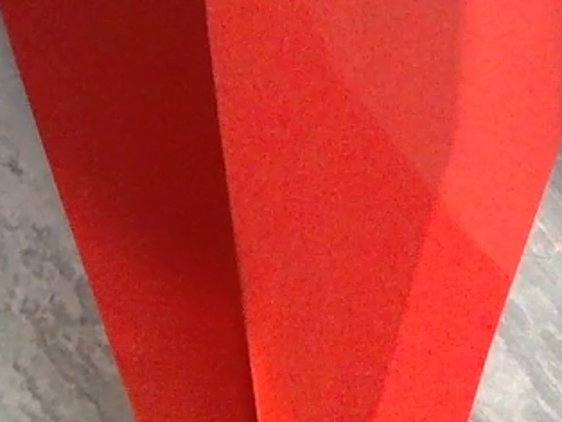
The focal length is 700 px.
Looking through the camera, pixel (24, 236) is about 10.5 centimetres away.
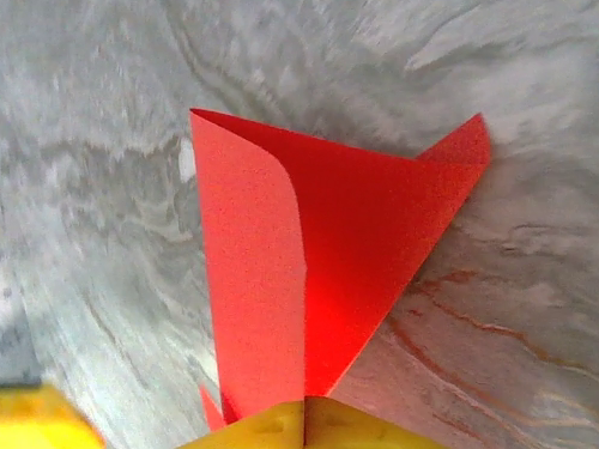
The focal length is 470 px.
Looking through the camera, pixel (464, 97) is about 9.7 centimetres away.
